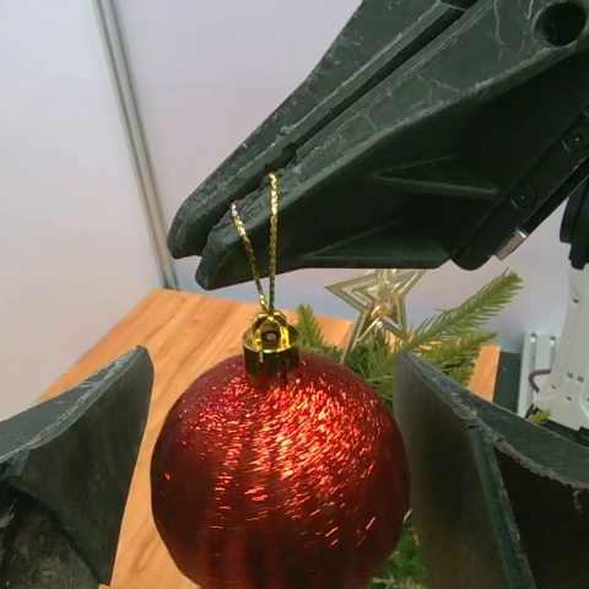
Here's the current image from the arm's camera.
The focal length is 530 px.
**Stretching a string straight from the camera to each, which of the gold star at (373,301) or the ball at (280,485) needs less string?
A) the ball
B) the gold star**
A

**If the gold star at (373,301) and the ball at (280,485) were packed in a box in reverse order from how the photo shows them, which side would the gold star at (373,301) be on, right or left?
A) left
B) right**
A

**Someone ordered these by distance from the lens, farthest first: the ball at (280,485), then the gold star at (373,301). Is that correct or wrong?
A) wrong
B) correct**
A

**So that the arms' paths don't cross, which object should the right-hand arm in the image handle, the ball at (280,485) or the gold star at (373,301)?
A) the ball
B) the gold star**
B

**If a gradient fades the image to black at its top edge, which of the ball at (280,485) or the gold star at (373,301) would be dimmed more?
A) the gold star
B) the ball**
A

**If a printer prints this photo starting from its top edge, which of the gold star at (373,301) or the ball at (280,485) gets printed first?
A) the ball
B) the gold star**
B

